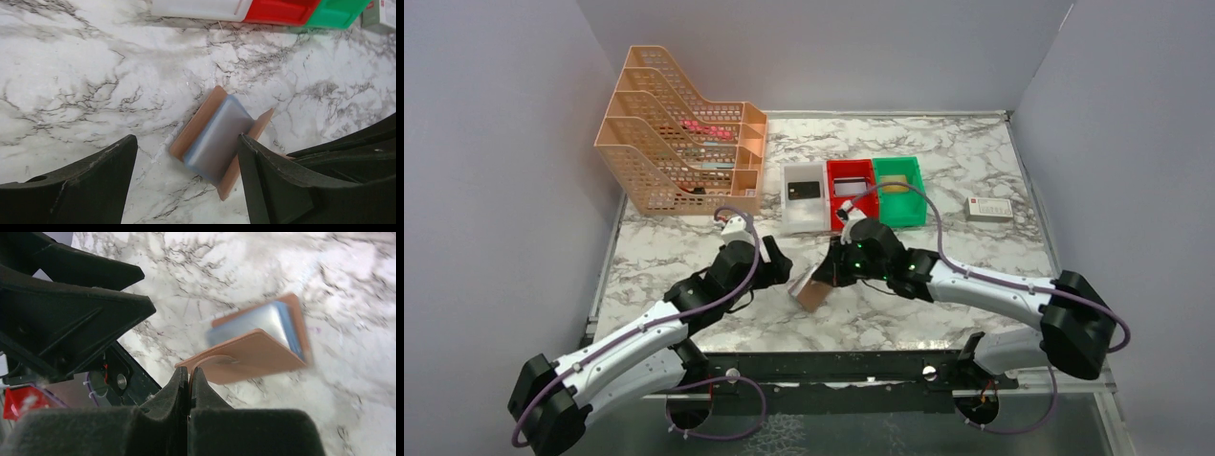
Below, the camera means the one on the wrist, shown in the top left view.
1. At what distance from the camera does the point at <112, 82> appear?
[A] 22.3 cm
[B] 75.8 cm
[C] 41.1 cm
A
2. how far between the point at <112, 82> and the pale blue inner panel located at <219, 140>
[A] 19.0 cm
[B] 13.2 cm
B
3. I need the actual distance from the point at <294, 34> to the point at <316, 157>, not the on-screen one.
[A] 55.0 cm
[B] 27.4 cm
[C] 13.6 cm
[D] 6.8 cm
B
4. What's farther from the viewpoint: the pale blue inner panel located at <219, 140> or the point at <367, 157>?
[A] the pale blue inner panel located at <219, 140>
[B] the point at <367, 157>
A
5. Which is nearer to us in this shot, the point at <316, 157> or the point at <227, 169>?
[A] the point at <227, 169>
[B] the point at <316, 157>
B
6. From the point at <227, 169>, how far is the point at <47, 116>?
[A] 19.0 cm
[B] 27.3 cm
A
